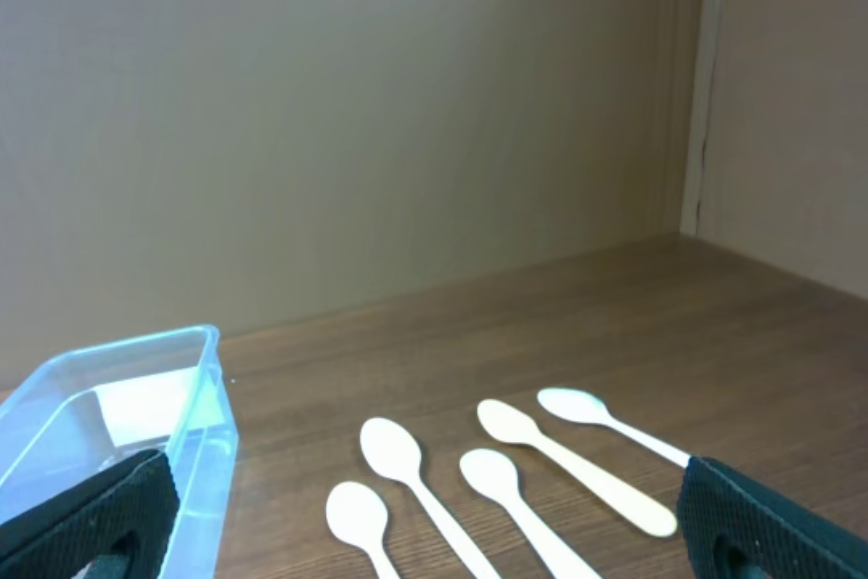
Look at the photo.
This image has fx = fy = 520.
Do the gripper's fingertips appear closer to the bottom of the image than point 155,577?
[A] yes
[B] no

[B]

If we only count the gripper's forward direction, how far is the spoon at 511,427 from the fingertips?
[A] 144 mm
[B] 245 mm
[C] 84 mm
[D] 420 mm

[B]

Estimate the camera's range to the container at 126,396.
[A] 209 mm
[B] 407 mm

[B]

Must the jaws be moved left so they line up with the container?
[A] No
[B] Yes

[B]

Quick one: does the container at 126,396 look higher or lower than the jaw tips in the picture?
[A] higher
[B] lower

[A]

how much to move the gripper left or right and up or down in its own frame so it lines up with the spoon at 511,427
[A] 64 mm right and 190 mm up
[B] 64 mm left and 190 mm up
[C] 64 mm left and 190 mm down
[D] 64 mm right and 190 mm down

[D]

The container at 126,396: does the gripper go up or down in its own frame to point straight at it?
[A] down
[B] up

[A]

